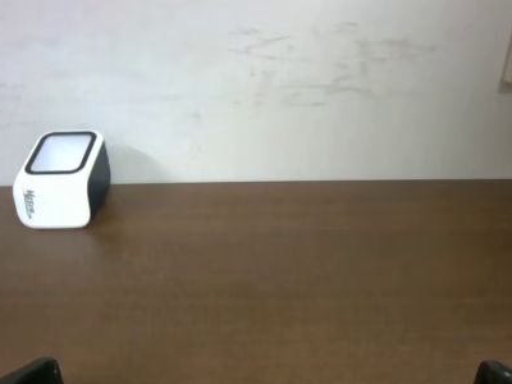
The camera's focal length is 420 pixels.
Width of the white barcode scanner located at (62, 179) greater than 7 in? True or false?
false
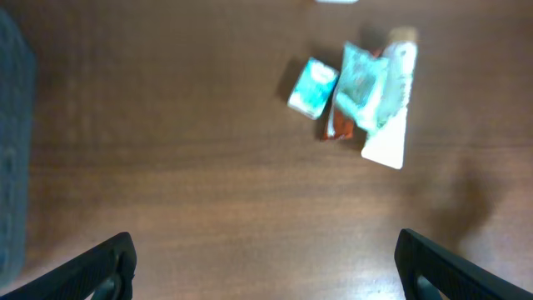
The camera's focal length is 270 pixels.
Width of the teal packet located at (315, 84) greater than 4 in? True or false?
false
